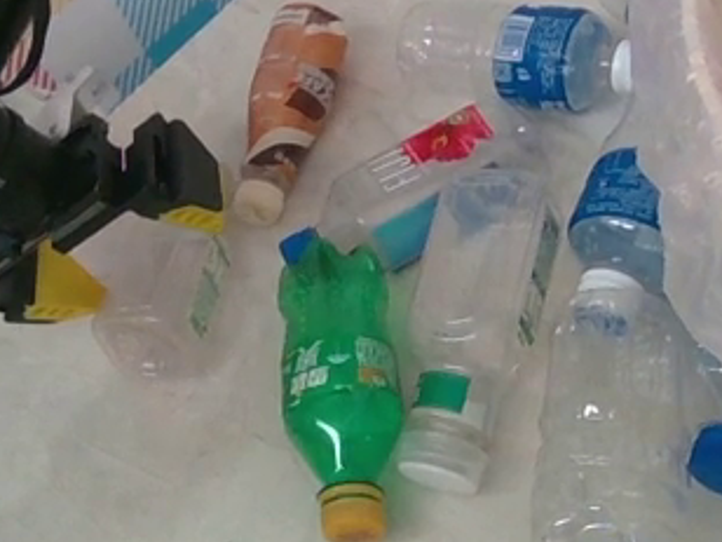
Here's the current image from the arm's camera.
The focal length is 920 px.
- Find the real distance, not the image one, between pixel [634, 317] and the green bottle seen at [336, 376]. Use cm.
- That's roughly 14.3 cm.
- Which is nearer to the camera, would you say: pixel [566, 12] or the green bottle seen at [336, 376]?
- The green bottle seen at [336, 376], I think.
- What's the range from the camera to pixel [634, 317]? Use cm.
- 45.0 cm or so.
- Please verify whether the lens is less than 100 cm from pixel [270, 259].
- yes
- Using depth, how far is pixel [308, 73] from pixel [652, 430]? Use cm.
- Straight line: 33.3 cm.
